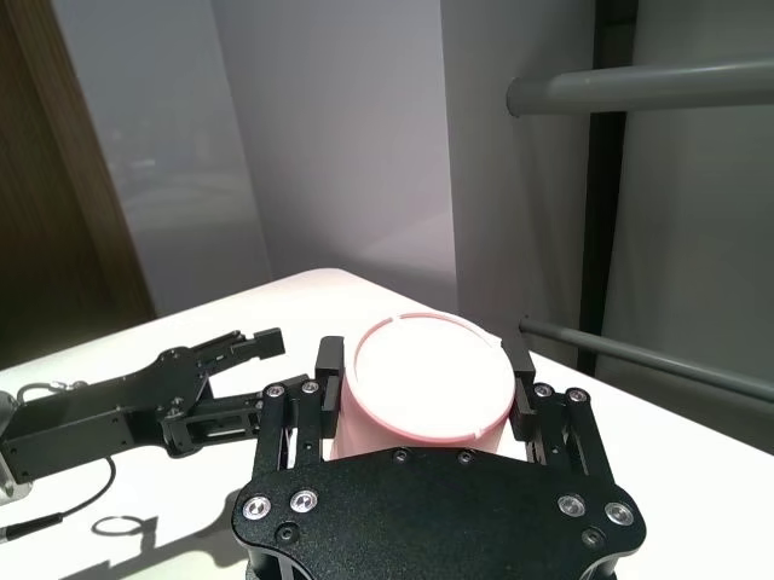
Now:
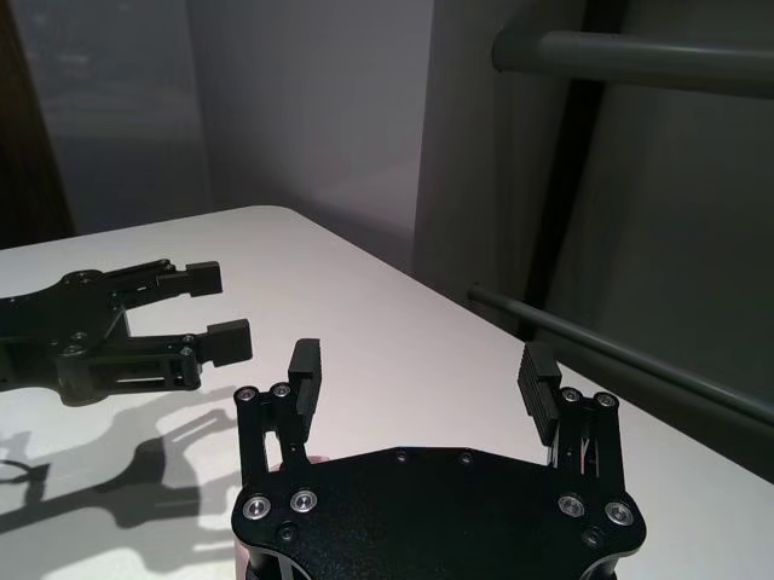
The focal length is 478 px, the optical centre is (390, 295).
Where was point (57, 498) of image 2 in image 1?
[166, 545]
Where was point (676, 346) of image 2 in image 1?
[747, 356]
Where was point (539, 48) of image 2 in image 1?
[551, 92]
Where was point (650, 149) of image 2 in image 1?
[680, 164]
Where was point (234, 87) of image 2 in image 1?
[279, 167]
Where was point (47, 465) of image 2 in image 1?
[156, 518]
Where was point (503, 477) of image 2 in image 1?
on the gripper
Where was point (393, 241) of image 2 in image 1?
[438, 286]
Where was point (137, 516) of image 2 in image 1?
[231, 557]
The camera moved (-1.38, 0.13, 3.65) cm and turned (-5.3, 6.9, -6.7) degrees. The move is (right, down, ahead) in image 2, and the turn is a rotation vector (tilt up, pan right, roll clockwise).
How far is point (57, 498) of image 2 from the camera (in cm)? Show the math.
Same point in image 1: (166, 545)
Lens distortion: small
With the camera's turn undone = (166, 545) rotated by (5.3, -6.9, 6.7) degrees = (76, 475)
Shift in y = 475 - 498 = -23 px
Pixels from centre = 475 - 295 = 180 px
Depth = (focal length * move down - pixels from centre * move ahead) / shift = (478 * 0.13 - 180 * 3.65) / (-23) = (62.14 - 657) / (-23) = -594.86 / (-23) = 25.9 cm
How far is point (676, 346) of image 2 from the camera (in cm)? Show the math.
Same point in image 1: (747, 356)
Lens distortion: small
With the camera's turn undone = (747, 356) rotated by (5.3, -6.9, 6.7) degrees = (655, 343)
Shift in x = 655 - 676 = -21 px
Pixels from centre = 655 - 390 = 265 px
Depth = (focal length * move right - pixels from centre * move ahead) / shift = (478 * (-1.38) - 265 * 3.65) / (-21) = (-659.64 - 967.25) / (-21) = -1626.89 / (-21) = 77.5 cm
